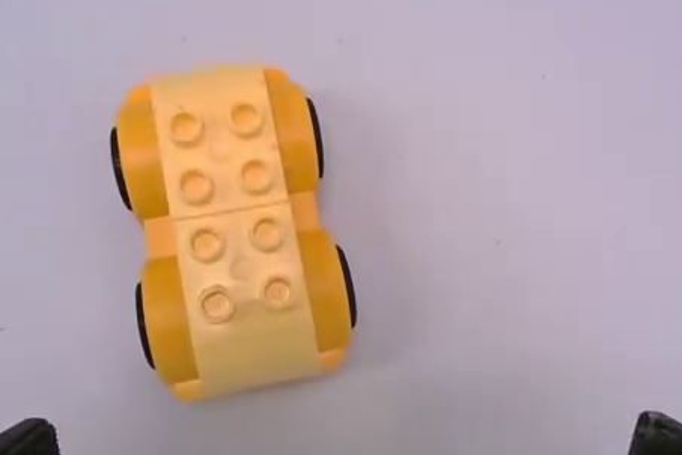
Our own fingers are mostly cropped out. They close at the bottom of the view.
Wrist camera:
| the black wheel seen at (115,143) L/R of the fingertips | left |
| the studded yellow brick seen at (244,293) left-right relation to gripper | left |
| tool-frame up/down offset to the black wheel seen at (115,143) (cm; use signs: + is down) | -2.2 |
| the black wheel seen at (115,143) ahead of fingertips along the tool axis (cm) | 9.2 |
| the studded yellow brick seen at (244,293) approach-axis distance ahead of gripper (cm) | 5.9 |
